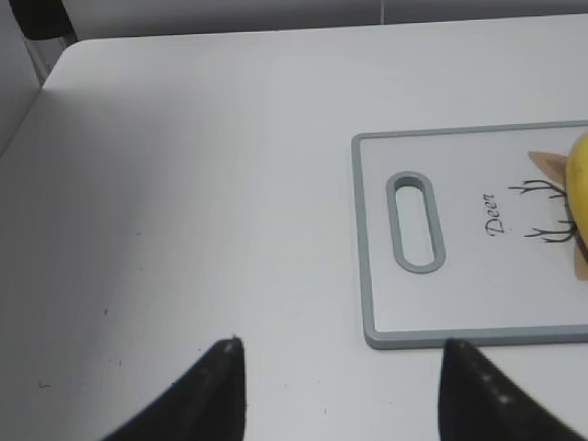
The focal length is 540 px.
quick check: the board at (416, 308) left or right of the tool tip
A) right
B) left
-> A
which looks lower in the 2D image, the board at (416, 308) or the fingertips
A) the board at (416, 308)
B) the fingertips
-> B
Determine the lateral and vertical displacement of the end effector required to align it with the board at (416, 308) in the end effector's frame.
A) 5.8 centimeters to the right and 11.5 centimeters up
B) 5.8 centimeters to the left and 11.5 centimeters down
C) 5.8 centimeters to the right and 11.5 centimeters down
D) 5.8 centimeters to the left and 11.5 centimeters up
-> C
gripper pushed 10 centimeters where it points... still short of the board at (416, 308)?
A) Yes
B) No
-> A
